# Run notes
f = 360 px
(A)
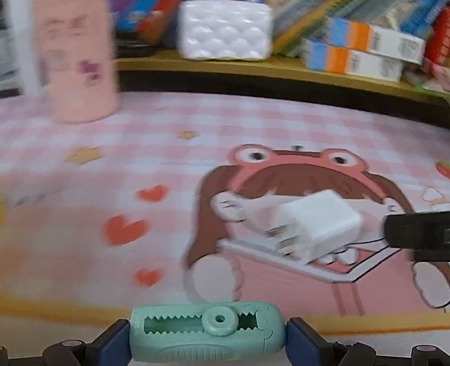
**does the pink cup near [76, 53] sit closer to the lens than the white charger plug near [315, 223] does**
no

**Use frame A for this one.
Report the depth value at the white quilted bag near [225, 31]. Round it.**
0.47m

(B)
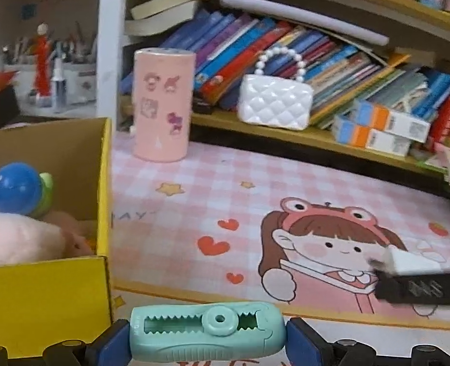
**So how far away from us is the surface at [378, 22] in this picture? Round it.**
0.65m

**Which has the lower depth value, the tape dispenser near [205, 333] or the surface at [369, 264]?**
the tape dispenser near [205, 333]

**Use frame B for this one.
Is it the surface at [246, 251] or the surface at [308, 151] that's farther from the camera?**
the surface at [308, 151]

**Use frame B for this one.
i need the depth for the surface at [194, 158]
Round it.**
0.57m

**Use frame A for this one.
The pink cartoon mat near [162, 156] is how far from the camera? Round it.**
0.35m

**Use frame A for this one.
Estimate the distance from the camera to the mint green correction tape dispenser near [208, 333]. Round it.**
0.13m

